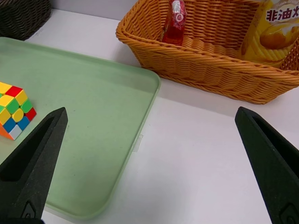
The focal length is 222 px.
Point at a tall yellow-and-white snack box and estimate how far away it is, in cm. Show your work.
Pixel: (278, 28)
Opposite edges: (254, 15), (296, 38)
Apparent span = √((296 − 254)² + (38 − 15)²) = 48 px
True span ≈ 6.4 cm
Distance = focal length × true span / apparent span = 222 × 6.4 / 48 = 29.6 cm
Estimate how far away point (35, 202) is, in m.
0.084
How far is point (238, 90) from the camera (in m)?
0.344
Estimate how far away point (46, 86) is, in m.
0.397
